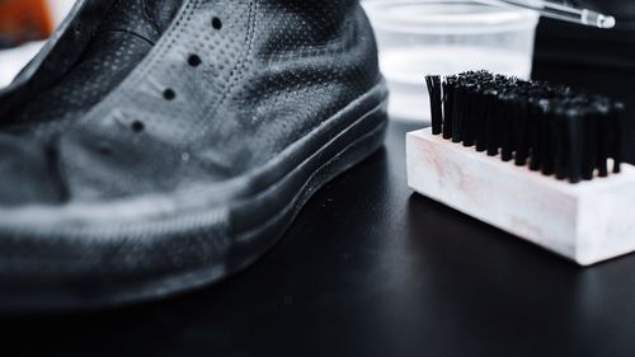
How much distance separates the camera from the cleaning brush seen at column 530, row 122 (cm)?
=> ~40.9 cm
